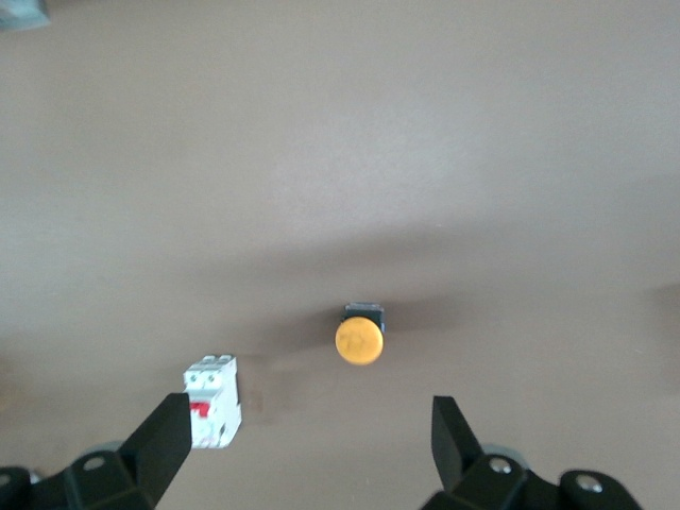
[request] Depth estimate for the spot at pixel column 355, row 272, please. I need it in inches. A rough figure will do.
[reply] 16 inches
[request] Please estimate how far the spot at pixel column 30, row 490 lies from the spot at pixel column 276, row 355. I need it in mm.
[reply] 326 millimeters
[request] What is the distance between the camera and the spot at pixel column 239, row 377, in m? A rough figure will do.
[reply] 0.43 meters
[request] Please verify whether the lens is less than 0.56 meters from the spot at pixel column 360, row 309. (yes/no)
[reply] yes
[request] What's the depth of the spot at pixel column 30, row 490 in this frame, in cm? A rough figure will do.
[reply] 10 centimeters
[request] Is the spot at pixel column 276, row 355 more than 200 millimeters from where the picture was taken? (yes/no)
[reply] yes
